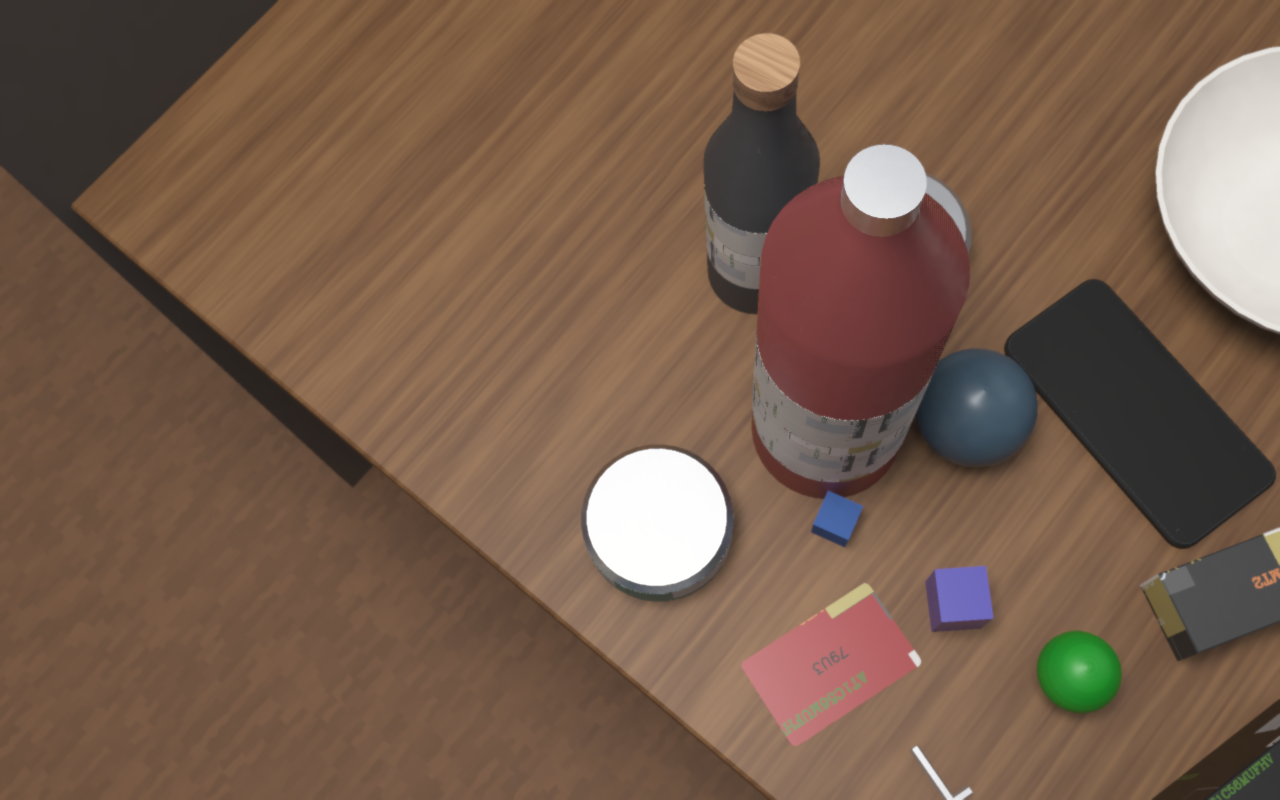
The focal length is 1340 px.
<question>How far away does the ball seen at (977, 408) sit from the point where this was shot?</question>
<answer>716 mm</answer>
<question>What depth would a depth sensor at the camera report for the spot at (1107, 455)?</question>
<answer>761 mm</answer>
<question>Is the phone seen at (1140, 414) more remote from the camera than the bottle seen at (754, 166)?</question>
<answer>yep</answer>
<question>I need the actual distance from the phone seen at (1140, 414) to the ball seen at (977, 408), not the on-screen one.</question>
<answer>118 mm</answer>
